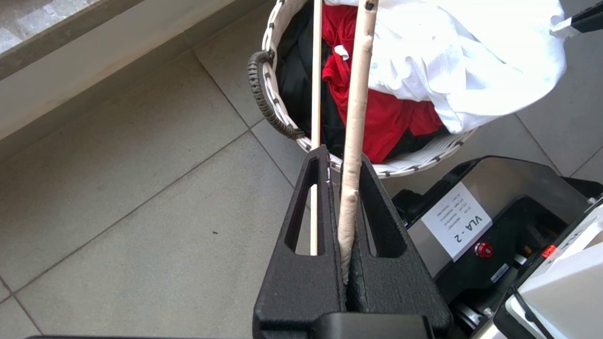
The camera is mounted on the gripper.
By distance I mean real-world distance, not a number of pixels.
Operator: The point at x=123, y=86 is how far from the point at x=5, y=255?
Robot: Roughly 42.4 centimetres
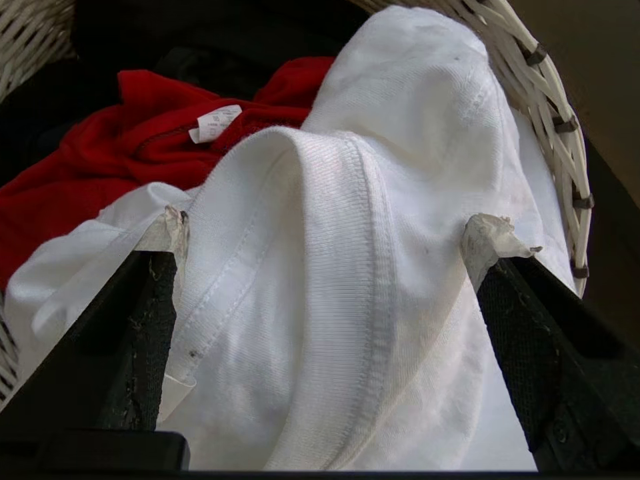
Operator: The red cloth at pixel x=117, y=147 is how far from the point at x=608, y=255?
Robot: Roughly 65.3 centimetres
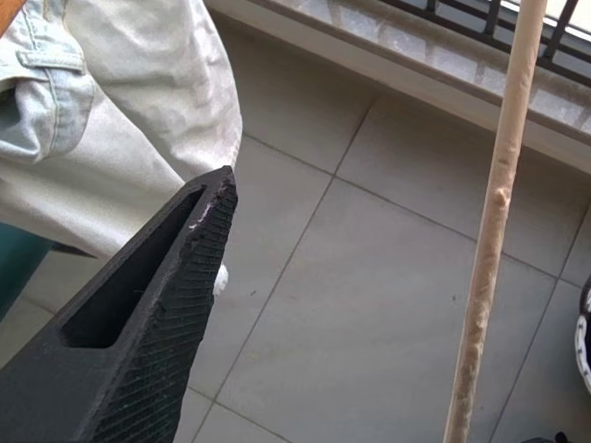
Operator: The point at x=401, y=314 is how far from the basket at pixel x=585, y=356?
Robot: Roughly 44.9 centimetres
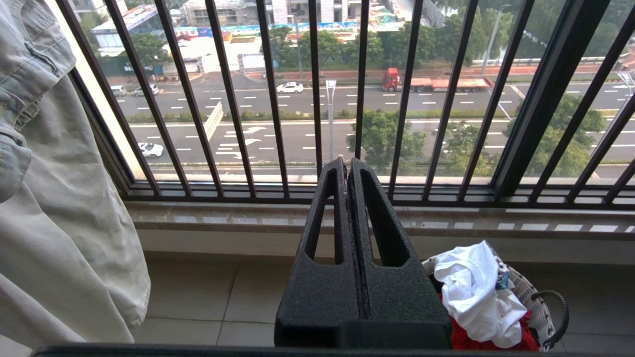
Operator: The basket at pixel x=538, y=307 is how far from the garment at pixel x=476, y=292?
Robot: Roughly 23.5 centimetres
